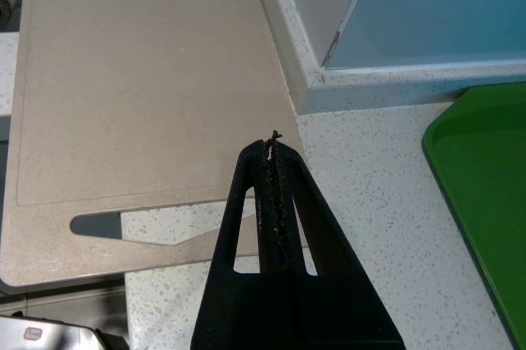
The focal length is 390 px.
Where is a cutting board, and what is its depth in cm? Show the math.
Pixel: (150, 89)
Edge pixels: (11, 116), (294, 116)
Apparent size = 294 - 11 = 283 px
Actual size ~ 24.5 cm
Depth = focal length * actual size / apparent size = 390 * 24.5 / 283 = 33.8 cm
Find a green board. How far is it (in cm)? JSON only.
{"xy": [520, 143], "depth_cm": 39.6}
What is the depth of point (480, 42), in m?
0.35
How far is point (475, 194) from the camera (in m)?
0.36
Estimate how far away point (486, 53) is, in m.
0.37
